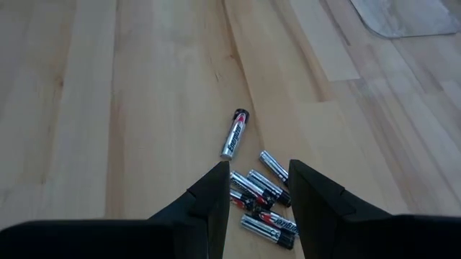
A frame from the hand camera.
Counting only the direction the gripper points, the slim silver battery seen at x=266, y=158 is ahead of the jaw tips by 8.7 centimetres.
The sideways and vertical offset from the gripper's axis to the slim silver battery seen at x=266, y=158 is 2.0 centimetres right and 3.9 centimetres down.
